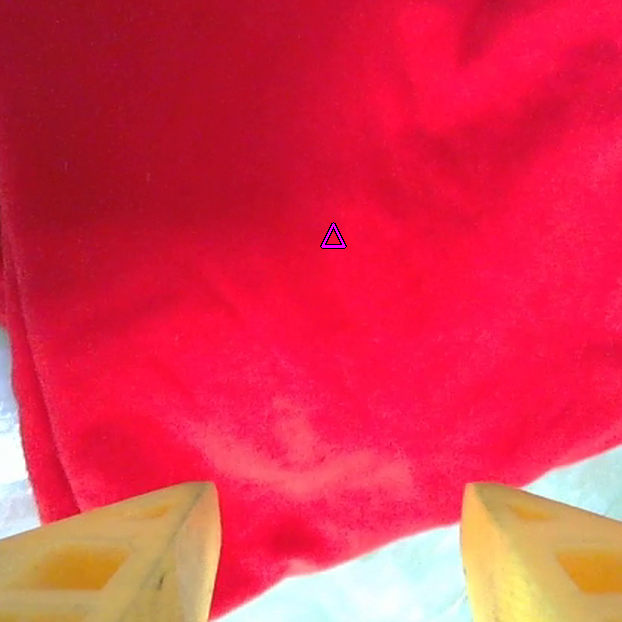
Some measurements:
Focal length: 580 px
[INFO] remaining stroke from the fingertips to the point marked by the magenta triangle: 0.090m
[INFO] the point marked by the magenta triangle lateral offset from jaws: left 0.003m
